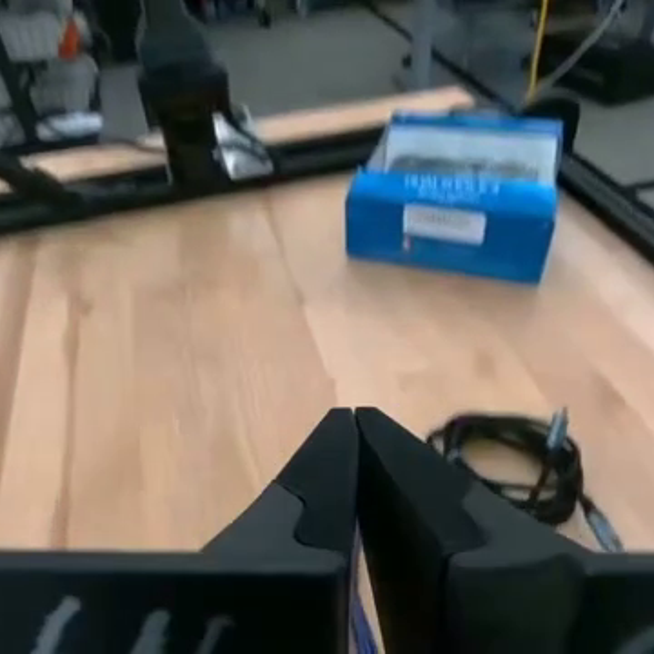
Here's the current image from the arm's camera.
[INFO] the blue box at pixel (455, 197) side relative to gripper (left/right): Right.
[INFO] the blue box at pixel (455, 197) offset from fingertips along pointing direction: 0.378 metres.
